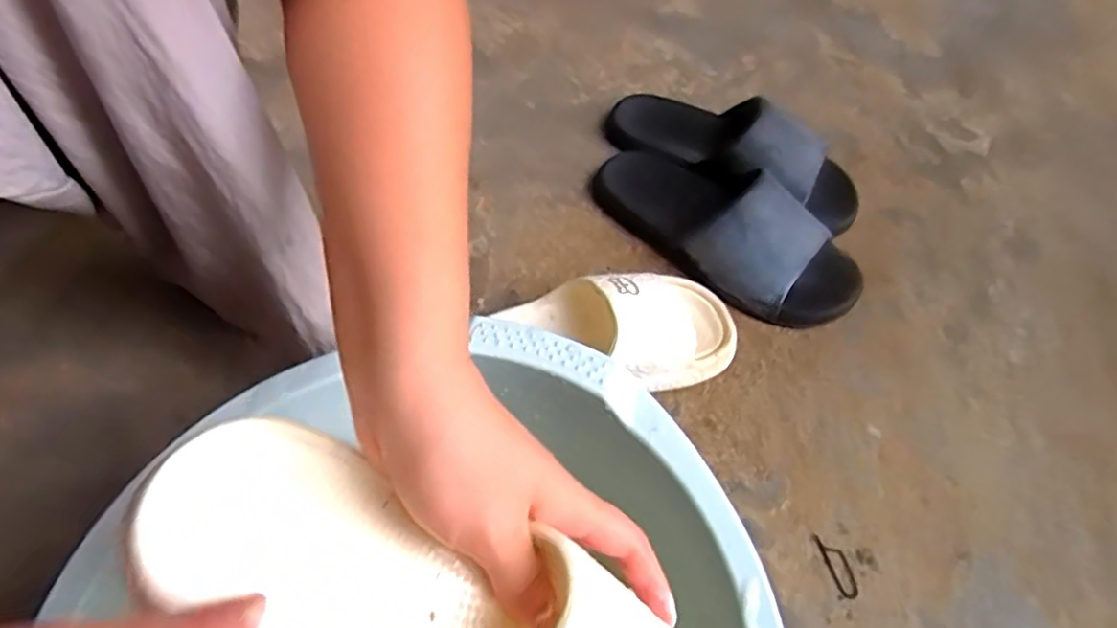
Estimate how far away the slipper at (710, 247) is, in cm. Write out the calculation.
Edges: (622, 152), (841, 317)
Actual span parallel to the image plane: about 25.2 cm
Span in the image = sqrt((841 - 622)^2 + (317 - 152)^2) = 274 px
Focal length: about 640 px
Distance from the camera = focal length * actual span / span in the image = 640 * 25.2 / 274 = 58.9 cm
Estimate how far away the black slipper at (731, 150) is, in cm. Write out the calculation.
Edges: (613, 106), (857, 204)
Actual span parallel to the image plane: about 26.6 cm
Span in the image = sqrt((857 - 613)^2 + (204 - 106)^2) = 263 px
Distance from the camera = focal length * actual span / span in the image = 640 * 26.6 / 263 = 64.7 cm
